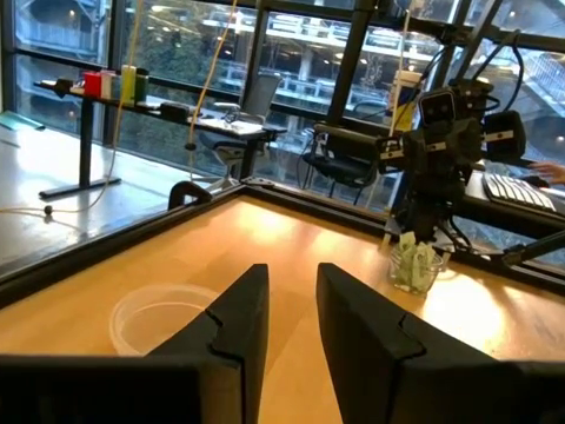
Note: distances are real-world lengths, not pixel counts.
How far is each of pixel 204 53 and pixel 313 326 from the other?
366.2cm

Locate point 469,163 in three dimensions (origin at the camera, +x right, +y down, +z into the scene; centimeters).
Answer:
(24.8, -6.5, 53.2)

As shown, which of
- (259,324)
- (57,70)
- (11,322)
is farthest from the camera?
(57,70)

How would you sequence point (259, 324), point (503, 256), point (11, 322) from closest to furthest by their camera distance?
point (259, 324) → point (11, 322) → point (503, 256)

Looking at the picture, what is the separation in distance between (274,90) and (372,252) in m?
2.869

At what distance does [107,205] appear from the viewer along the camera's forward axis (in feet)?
9.360

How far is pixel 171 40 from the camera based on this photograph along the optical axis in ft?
11.992

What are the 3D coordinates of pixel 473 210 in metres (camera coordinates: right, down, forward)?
(0.480, -0.004, 1.002)

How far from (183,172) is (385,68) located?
6.755 ft

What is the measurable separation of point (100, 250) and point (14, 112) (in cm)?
525.6

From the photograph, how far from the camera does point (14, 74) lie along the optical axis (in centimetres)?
429.2

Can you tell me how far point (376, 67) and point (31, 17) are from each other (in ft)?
12.671

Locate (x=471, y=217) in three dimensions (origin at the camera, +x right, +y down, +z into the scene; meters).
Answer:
(0.477, 0.014, 1.009)

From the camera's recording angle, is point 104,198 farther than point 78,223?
Yes

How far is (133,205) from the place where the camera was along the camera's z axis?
297.4 centimetres

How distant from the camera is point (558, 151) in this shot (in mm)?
3121

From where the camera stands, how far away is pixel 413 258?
1.842ft

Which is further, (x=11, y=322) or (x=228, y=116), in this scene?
(x=228, y=116)

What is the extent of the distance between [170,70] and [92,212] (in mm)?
1785

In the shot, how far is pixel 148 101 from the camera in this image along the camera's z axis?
2.454m

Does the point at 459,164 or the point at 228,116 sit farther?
the point at 228,116

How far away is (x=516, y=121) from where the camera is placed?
521 mm

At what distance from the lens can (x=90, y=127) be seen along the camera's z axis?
8.978 feet
